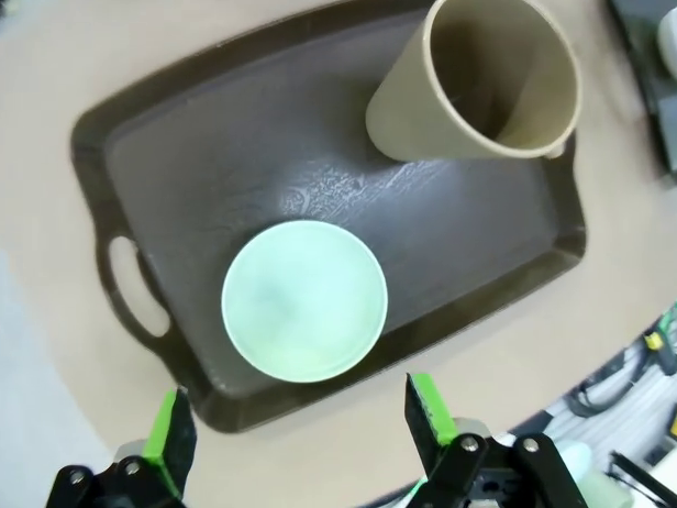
### Measure pixel (9,283) to the mint-green bowl at (304,300), straight line. Answer in cm.
28.4

### Judging by depth only, is pixel (342,492) nearer to the viewer than pixel (650,350)?
yes

### please estimate depth for the mint-green bowl at (304,300)
Answer in cm.
31.5

### Please report the distance between the lens and pixel (9,283). Answer in cm.
28.3

### Ranking pixel (109,230) and pixel (557,23) by distance from the camera, which comes out farther?
pixel (557,23)

### Find the distance between pixel (221,241) and the camera. Answer in cm.
30.5

